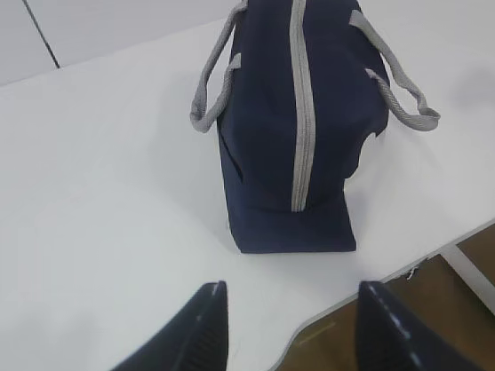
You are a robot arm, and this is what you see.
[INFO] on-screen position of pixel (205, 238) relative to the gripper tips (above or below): above
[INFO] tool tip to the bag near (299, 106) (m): 0.272
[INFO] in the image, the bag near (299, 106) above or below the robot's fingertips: above
